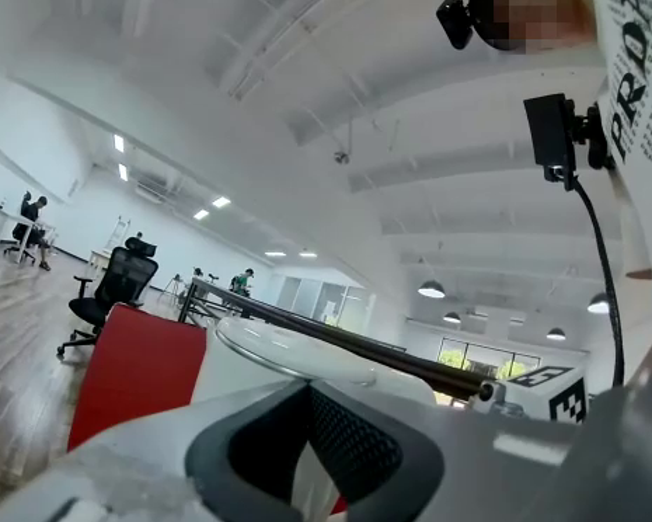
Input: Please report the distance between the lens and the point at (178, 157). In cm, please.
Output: Roughly 187.8cm from the viewpoint.
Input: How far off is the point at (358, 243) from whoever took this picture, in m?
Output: 4.253m.
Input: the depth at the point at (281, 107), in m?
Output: Around 2.480m.
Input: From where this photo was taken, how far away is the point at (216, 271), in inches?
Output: Depth: 215.4in.
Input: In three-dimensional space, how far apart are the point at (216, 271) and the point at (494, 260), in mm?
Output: Just about 6907mm.
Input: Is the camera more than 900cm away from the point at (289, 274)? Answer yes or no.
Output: No
